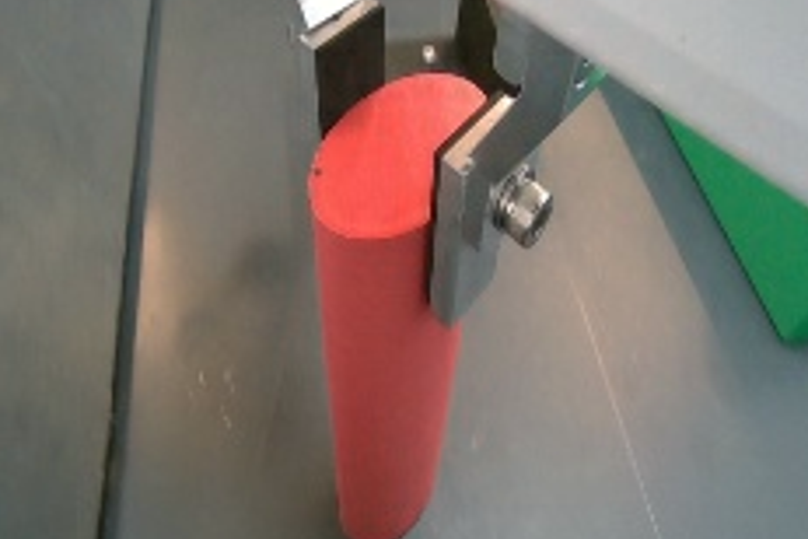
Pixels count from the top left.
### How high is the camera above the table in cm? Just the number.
24.2

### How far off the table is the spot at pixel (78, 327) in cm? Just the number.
2.4

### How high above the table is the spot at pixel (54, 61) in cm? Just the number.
4.5

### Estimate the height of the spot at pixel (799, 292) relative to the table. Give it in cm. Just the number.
2.2

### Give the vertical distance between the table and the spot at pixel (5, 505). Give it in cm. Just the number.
3.6

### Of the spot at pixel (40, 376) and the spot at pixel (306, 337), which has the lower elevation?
spot at pixel (306, 337)

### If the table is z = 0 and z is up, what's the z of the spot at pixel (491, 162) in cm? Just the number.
16.1

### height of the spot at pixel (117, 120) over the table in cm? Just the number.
1.9

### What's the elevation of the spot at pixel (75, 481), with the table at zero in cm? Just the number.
1.9

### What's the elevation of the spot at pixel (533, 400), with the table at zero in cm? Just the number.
0.0

